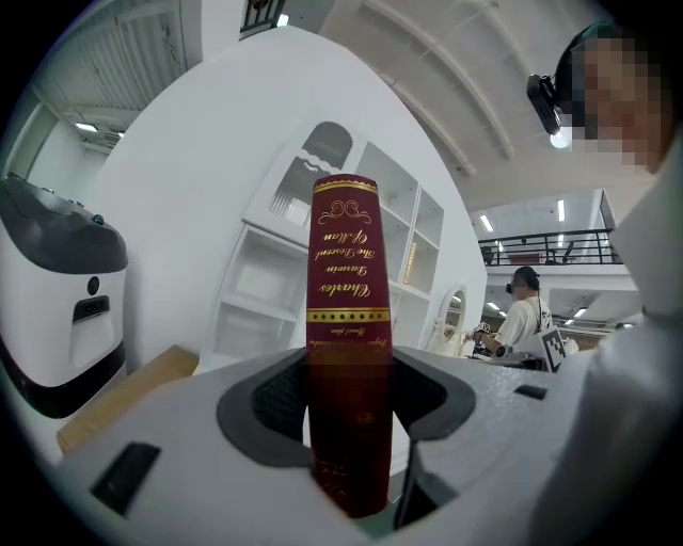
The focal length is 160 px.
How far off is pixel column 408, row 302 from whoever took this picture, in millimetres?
957 millimetres
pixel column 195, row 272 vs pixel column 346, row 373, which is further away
Pixel column 195, row 272
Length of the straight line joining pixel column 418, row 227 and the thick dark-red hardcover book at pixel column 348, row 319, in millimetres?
1163 millimetres
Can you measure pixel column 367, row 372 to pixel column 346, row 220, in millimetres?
95 millimetres
